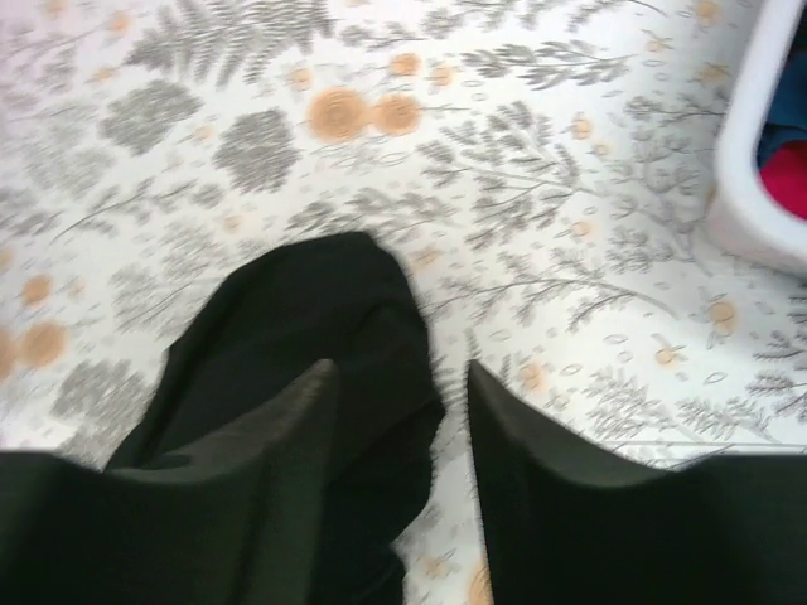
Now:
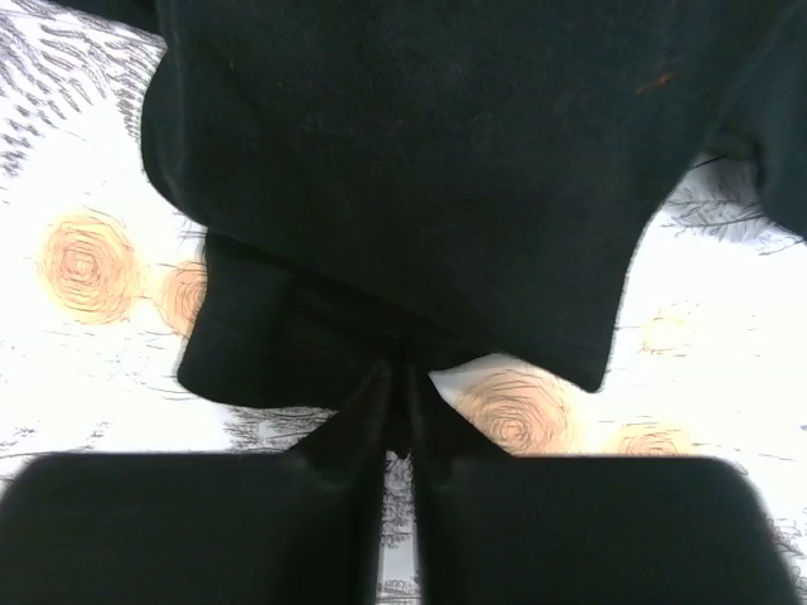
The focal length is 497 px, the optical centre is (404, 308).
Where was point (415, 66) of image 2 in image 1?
out of view
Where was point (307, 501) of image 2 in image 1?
on the gripper
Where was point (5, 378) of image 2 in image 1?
out of view
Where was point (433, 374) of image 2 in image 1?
on the gripper
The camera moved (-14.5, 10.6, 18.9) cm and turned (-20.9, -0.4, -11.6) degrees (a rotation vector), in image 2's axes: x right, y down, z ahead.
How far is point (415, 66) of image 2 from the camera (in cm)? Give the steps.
Same point in image 1: out of view, so can't triangulate
Depth by eye ≈ 10.8 cm
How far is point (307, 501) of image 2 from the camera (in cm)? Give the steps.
Same point in image 1: it moves with the camera, so can't triangulate
Depth by eye ≈ 4.0 cm
